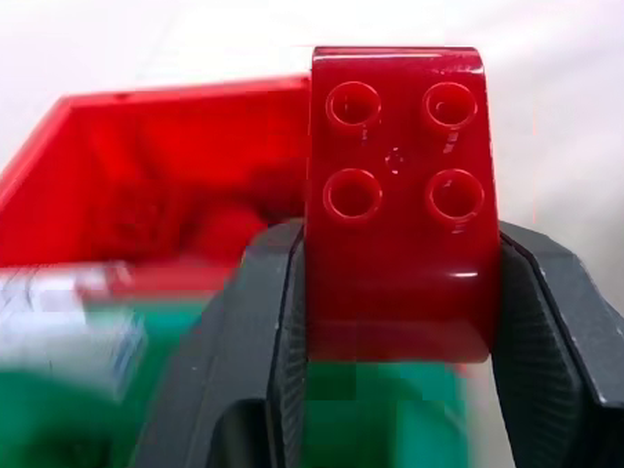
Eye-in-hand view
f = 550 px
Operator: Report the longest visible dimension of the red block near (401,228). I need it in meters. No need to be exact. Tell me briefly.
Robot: From one end to the other, the red block near (401,228) is roughly 0.05 meters.
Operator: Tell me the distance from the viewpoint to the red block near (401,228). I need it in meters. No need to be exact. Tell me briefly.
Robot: The camera sees the red block near (401,228) at a depth of 0.09 meters.
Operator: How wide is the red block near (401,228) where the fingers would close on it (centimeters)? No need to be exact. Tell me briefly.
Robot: In reality, the red block near (401,228) is 3 centimeters wide.
